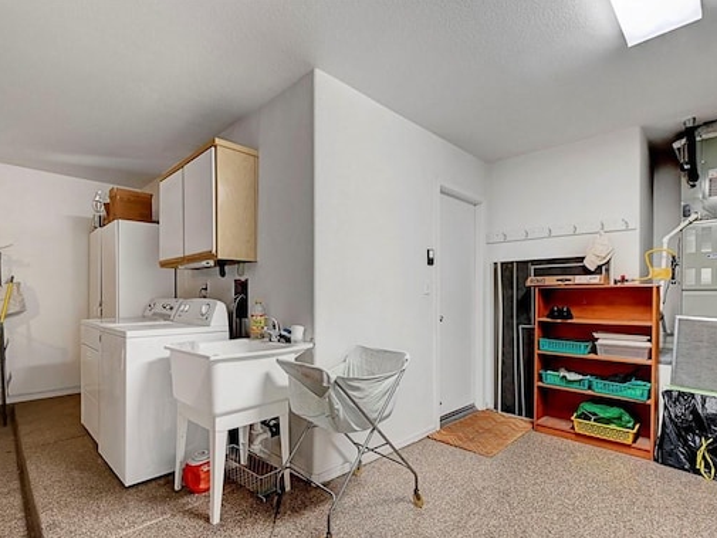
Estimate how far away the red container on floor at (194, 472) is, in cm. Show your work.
Edge pixels: (196, 452), (196, 494)
Actual size ~ 24.3 cm
Size in pixels = 494 - 452 = 42 px
Focal length ~ 380 px
Distance = focal length * actual size / size in pixels = 380 * 24.3 / 42 = 219.9 cm
